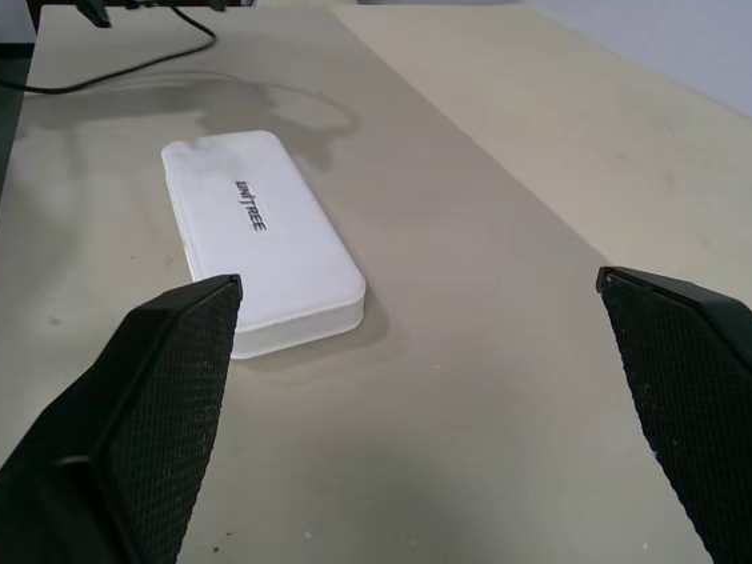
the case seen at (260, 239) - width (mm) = 85
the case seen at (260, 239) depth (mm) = 291
